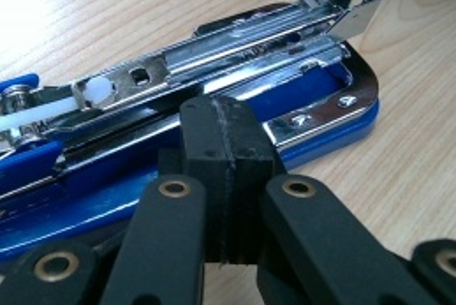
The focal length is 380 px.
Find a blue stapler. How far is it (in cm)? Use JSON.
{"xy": [30, 154], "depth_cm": 8.9}
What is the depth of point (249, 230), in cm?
7.7
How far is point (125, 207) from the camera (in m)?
0.105
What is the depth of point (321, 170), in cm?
12.4
